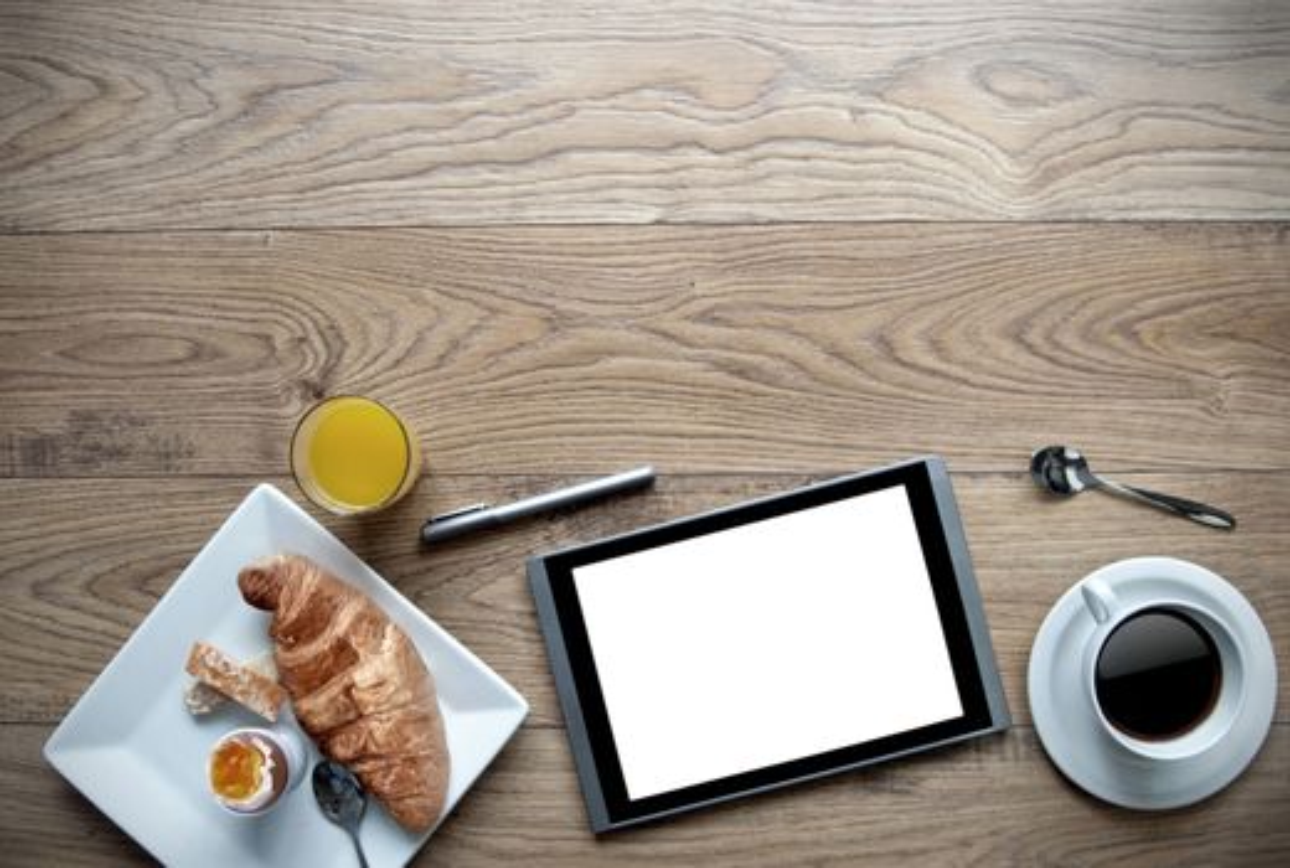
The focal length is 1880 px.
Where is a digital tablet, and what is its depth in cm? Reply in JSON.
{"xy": [767, 643], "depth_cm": 108.8}
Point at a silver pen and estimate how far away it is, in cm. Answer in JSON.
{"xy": [532, 504], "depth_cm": 109.5}
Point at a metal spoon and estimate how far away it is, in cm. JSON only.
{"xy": [1080, 477], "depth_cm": 109.8}
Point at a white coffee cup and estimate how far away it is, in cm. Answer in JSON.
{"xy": [1226, 660], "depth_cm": 105.3}
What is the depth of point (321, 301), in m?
1.11
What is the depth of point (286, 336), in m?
1.11
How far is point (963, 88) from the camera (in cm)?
111.5
